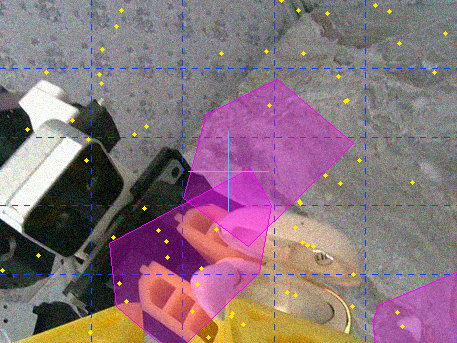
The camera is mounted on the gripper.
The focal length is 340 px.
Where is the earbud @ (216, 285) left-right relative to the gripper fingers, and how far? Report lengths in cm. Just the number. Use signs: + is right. 1.1
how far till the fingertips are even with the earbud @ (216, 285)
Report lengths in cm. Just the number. 2.0
